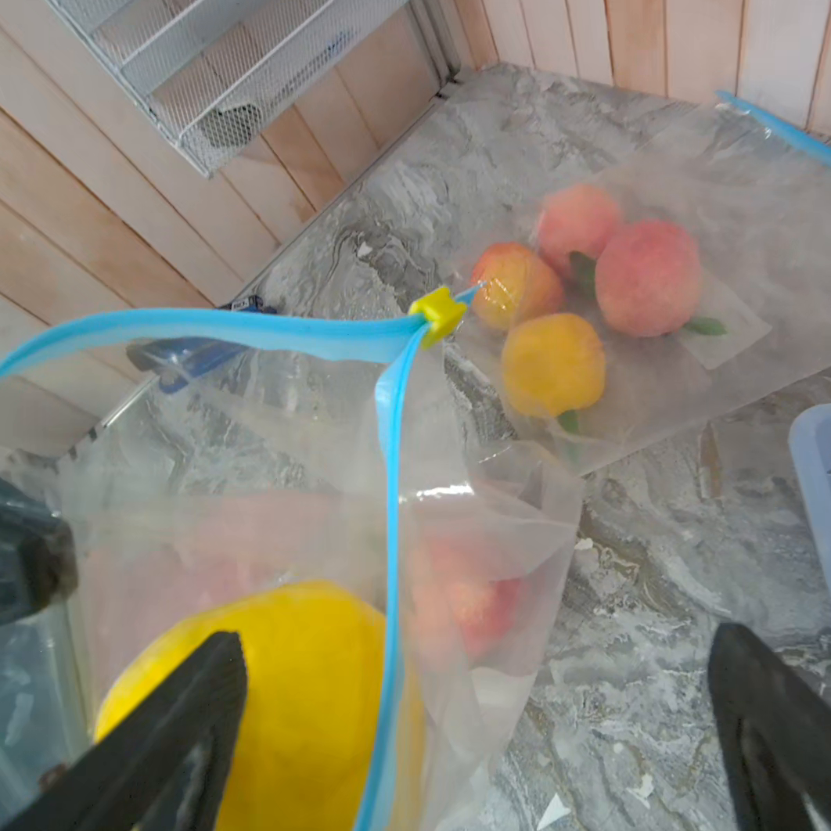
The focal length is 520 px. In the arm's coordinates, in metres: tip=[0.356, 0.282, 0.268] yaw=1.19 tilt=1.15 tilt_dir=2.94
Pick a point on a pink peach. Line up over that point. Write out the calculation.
Pink peach: pixel (648, 279)
Going straight down, the gripper lands at: (641, 752)
Offset right in the image ~ 0.058 m
Offset up in the image ~ 0.248 m
Image right, in the arm's axes = (cos(yaw), sin(yaw)) = (cos(1.19), sin(1.19)) = (0.372, 0.928)
Image up, in the arm's axes = (-sin(yaw), cos(yaw)) = (-0.928, 0.372)
Move = offset right * image right + offset up * image up = 0.058 * (0.372, 0.928) + 0.248 * (-0.928, 0.372) = (-0.209, 0.146) m
Goal = tip + move = (0.356, 0.282) + (-0.209, 0.146) = (0.147, 0.428) m
Length of the move = sqrt((-0.209)**2 + 0.146**2) = 0.255 m
Already lined up (within 0.02 m)? 0.255 >= 0.02, so no
